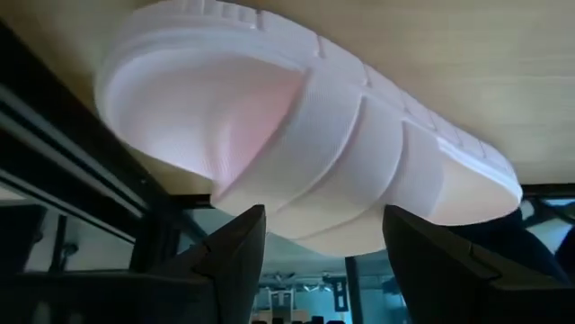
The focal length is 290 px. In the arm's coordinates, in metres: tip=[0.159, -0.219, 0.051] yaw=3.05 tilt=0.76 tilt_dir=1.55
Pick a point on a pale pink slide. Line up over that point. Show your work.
Pale pink slide: at (232, 94)
Spot straight below the gripper: (301, 83)
Offset right in the picture: about -0.031 m
Offset up in the picture: about 0.016 m (measured parallel to the ground, though from here the point appears below the landing spot)
Picture right, in the arm's axes = (cos(yaw), sin(yaw)) = (cos(3.05), sin(3.05)) = (-0.996, 0.091)
Picture up, in the arm's axes = (-sin(yaw), cos(yaw)) = (-0.091, -0.996)
Move = offset right * picture right + offset up * picture up = -0.031 * (-0.996, 0.091) + 0.016 * (-0.091, -0.996) = (0.029, -0.019) m
Goal = tip + move = (0.159, -0.219) + (0.029, -0.019) = (0.188, -0.238) m
Distance to move = sqrt(0.029^2 + (-0.019)^2) = 0.035 m
Lined up before the move (within 0.02 m)? 0.035 >= 0.02, so no
